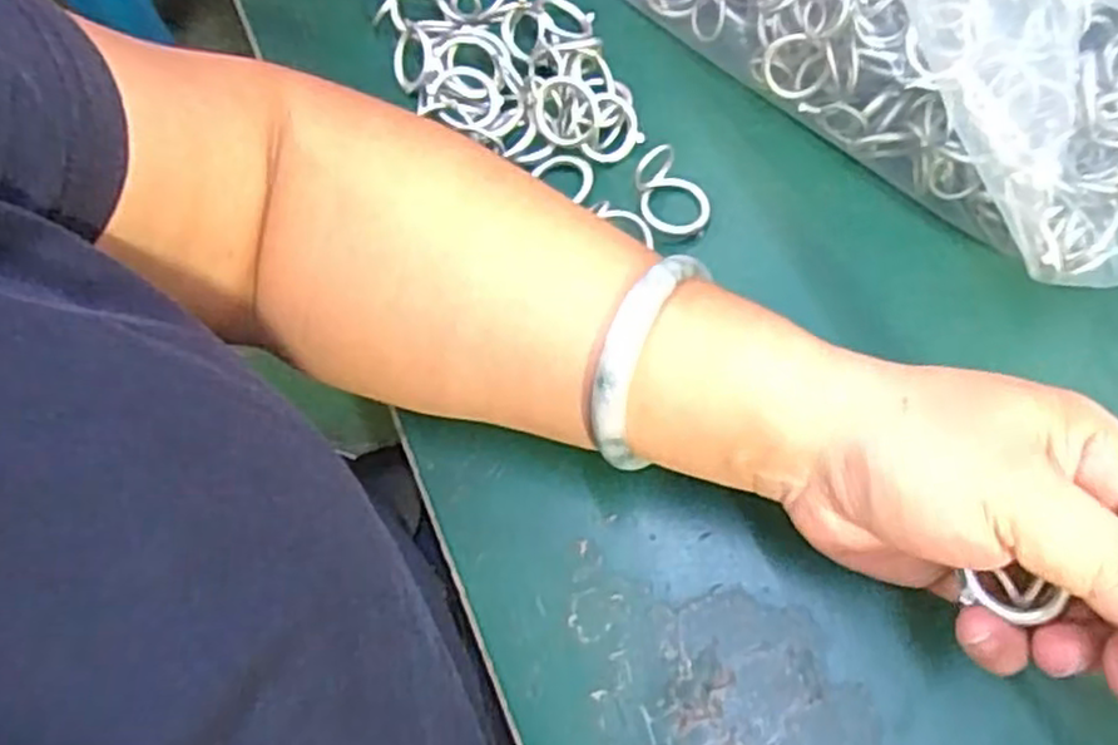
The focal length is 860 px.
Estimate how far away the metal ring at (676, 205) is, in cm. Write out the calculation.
Opposite edges: (639, 208), (711, 208)
True size ≈ 2.8 cm
Size in pixels = 711 - 639 = 72 px
Distance = focal length · true size / size in pixels = 860 · 2.8 / 72 = 33.4 cm
